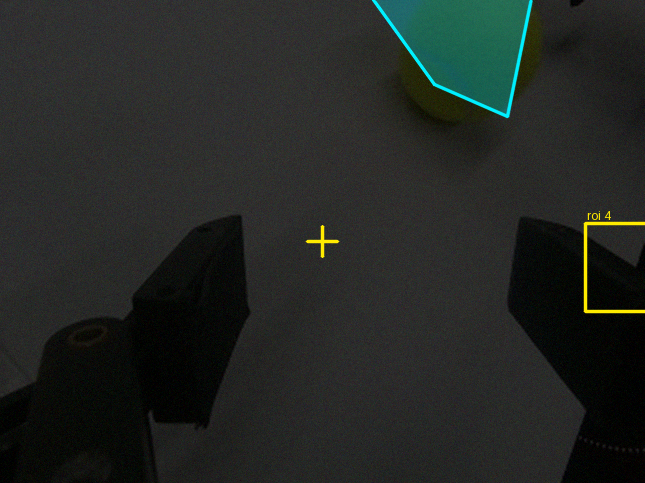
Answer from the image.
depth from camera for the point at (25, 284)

~0.134 m

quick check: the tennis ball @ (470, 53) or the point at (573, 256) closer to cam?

the point at (573, 256)

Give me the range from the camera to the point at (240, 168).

~0.179 m

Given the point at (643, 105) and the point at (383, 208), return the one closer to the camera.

the point at (383, 208)

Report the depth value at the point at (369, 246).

~0.180 m

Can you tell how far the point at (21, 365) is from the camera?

~0.124 m

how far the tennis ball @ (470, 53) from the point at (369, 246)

~0.093 m

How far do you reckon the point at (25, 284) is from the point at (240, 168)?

~0.084 m

